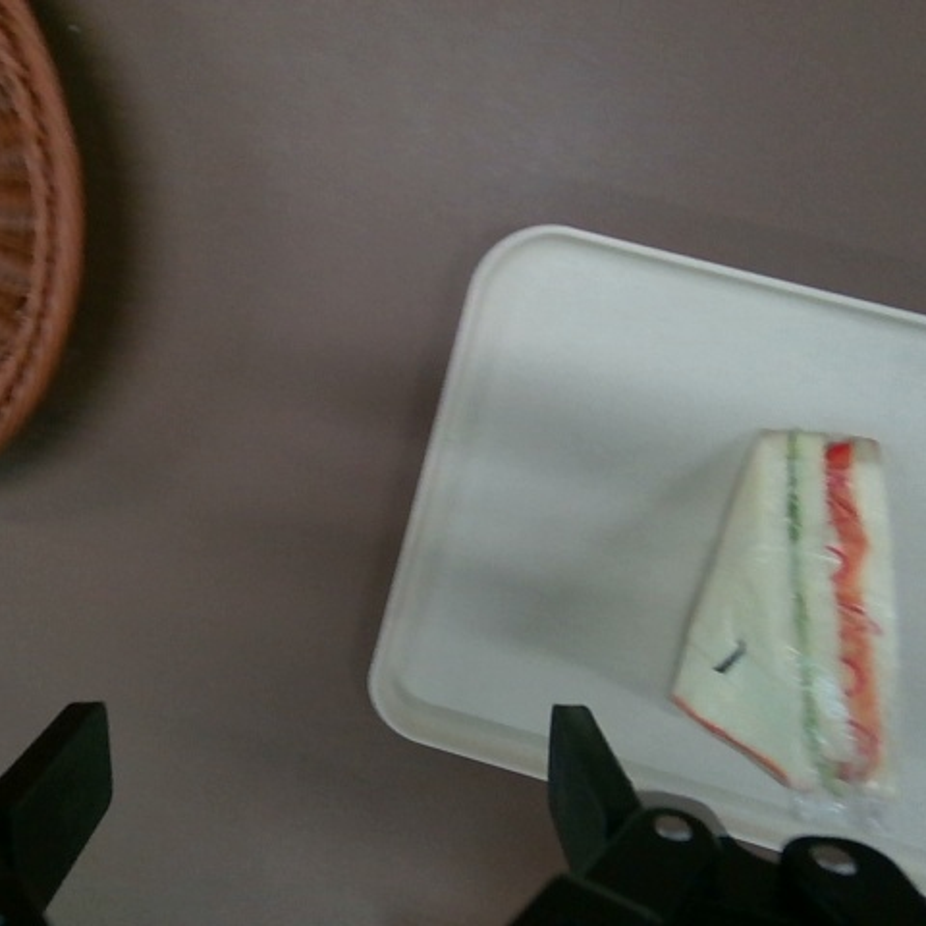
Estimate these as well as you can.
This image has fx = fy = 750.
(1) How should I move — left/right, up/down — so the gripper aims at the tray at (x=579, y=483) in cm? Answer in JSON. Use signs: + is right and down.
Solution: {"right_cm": 10.1, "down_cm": -1.6}
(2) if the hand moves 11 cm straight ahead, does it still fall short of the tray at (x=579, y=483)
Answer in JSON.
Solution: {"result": true}
